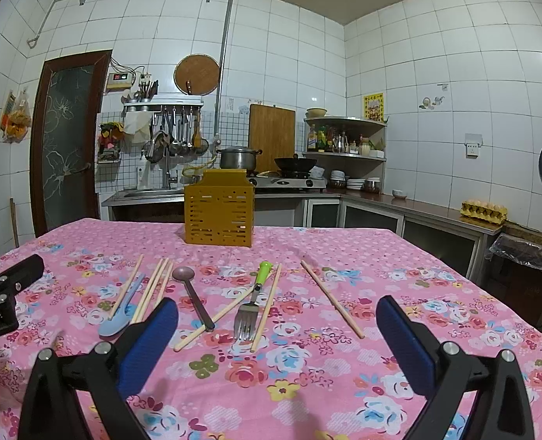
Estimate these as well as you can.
Looking through the camera, point (115, 282) is about 0.31 meters away.
The estimated depth of point (339, 299) from the camera is 0.31 meters.
Measured from the camera, point (334, 258) is 0.46 meters away.
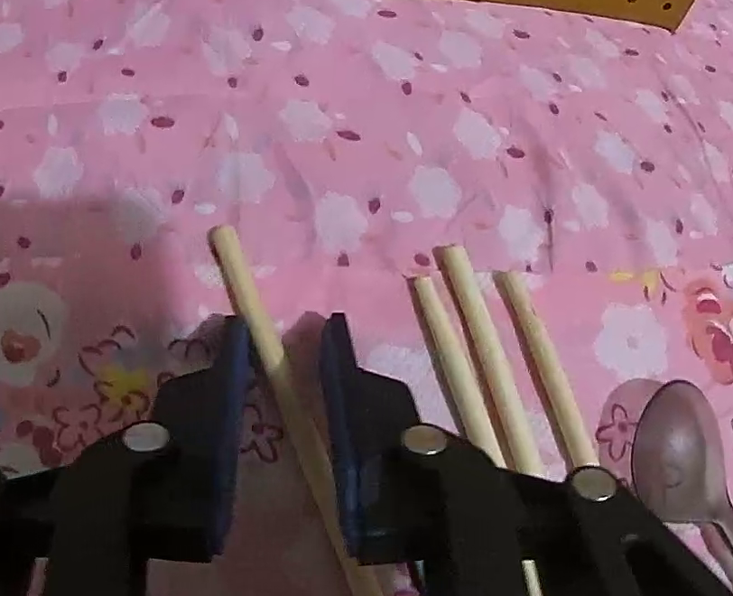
Looking through the camera, the pale wooden chopstick at (274, 352) is about 0.13 meters away.
The estimated depth of the pink floral tablecloth at (103, 74) from the camera is 0.15 meters.
Measured from the camera, the dark spoon at (677, 451) is 0.13 meters away.
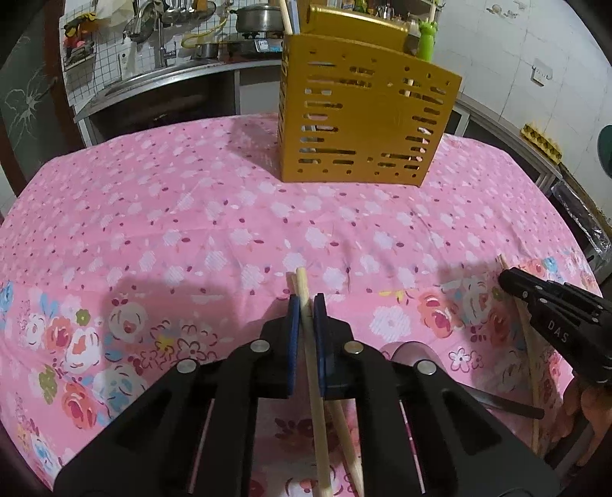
Looking through the camera, the pink flowered cloth at (191, 213) is about 0.17 meters away.
The estimated depth of the yellow slotted utensil holder at (367, 122) from the camera is 0.17 meters.
Measured from the camera, point (166, 119) is 0.70 meters away.
